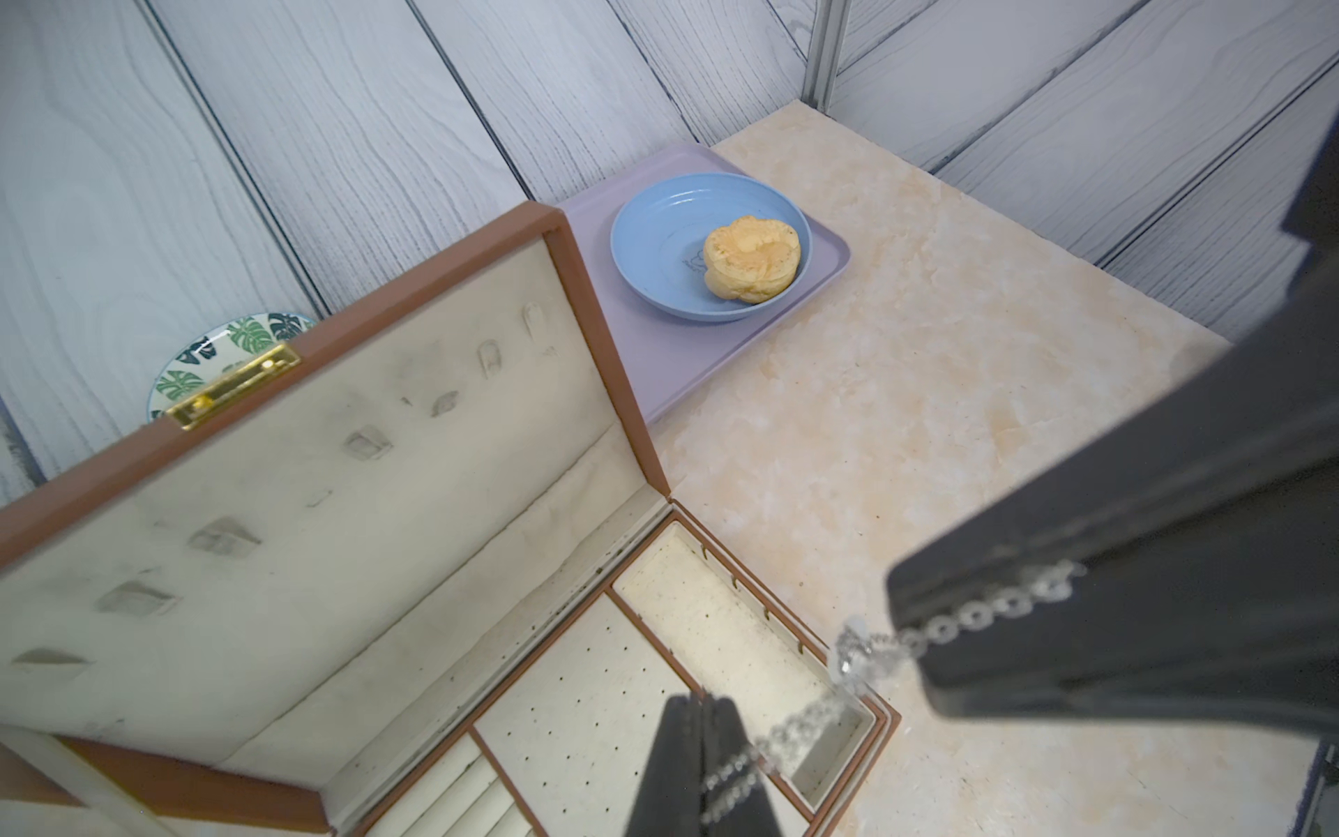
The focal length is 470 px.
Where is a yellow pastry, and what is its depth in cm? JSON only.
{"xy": [750, 251], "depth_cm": 43.4}
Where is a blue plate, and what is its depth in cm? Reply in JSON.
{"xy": [667, 219], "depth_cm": 50.9}
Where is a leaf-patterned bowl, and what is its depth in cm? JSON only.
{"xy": [248, 335], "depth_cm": 38.2}
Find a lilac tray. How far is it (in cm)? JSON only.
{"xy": [671, 353], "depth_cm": 42.2}
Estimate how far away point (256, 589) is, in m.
0.172
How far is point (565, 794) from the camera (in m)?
0.219
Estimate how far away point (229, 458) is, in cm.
14.9
